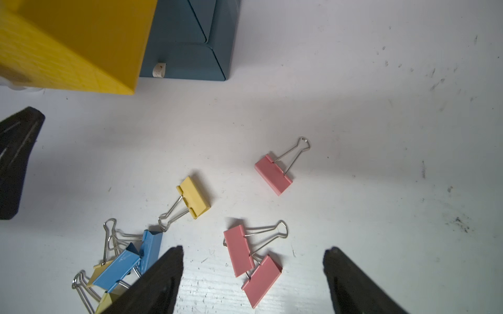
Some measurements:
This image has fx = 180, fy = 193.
If this photo were flipped left-to-right, would the pink binder clip seen at (276, 178) be to the right or left of the yellow clip seen at (196, 203)?

left

Sweeping the pink binder clip seen at (276, 178) away from the yellow clip seen at (196, 203) means moving it which way in the image, left or right?

right

